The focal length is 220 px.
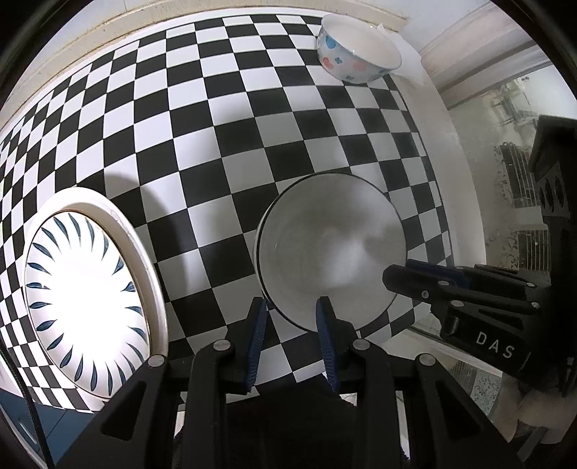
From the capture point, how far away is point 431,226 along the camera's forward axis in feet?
0.86

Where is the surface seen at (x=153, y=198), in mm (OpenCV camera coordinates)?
(-129, -44, 178)

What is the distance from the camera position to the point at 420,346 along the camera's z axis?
681 millimetres

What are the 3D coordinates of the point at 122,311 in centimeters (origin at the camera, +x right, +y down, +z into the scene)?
(-14.3, 5.7, 14.4)

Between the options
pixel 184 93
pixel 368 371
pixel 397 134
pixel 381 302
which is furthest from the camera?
pixel 397 134

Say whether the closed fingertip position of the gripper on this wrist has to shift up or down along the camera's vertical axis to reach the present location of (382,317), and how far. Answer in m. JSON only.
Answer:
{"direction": "down", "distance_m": 0.051}

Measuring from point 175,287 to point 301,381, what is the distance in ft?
0.55

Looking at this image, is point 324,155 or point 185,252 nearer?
point 185,252

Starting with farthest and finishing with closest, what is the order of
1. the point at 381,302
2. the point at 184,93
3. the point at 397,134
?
the point at 397,134
the point at 184,93
the point at 381,302

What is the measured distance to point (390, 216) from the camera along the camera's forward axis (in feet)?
0.47

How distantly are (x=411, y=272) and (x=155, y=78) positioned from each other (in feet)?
1.06

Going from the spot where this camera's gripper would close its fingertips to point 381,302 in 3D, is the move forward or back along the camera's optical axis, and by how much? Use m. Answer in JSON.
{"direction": "forward", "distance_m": 0.019}

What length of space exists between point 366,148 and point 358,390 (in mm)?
247

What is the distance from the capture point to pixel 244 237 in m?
0.20

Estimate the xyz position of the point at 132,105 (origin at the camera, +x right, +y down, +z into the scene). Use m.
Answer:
(-0.178, -0.159, 0.165)

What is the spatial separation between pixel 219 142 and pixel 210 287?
0.14 metres

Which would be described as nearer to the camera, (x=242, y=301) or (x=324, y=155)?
(x=242, y=301)

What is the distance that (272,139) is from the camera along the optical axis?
20.7cm

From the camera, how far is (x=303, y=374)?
21.3 centimetres

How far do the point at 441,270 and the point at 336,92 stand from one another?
236mm

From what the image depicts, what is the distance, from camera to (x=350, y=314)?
156 mm

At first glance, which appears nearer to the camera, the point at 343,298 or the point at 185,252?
the point at 343,298

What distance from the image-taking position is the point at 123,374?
136mm

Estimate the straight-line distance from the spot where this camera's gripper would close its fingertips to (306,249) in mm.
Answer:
41

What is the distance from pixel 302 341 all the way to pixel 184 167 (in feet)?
0.69

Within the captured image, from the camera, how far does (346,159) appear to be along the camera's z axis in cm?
22.7

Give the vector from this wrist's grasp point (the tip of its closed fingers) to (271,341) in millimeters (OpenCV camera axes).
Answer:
(-18, 60, 75)
